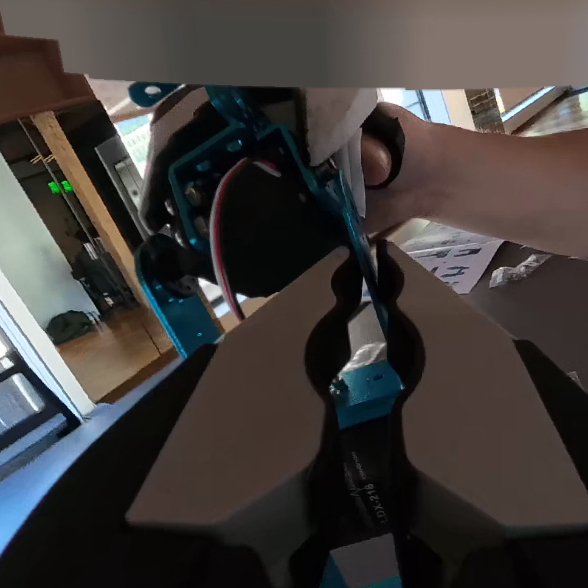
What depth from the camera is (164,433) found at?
0.269ft

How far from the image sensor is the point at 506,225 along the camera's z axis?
29.3cm

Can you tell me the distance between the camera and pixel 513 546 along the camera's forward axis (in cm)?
5.9

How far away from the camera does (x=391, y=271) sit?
0.118 m

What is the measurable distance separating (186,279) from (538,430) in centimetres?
10.4

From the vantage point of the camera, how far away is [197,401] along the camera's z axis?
8.7 centimetres

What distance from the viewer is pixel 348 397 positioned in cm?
14.9

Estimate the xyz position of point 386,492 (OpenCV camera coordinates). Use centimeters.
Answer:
(2.9, 6.1, 14.9)

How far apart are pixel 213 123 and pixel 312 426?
10.5cm

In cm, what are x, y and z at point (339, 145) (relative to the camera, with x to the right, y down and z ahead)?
(1.4, -4.4, 14.2)

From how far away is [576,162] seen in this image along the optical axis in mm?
286

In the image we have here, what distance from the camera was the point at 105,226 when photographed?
3290 mm

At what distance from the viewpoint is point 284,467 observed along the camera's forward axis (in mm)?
73

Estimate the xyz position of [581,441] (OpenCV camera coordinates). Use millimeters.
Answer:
(44, 22, 69)
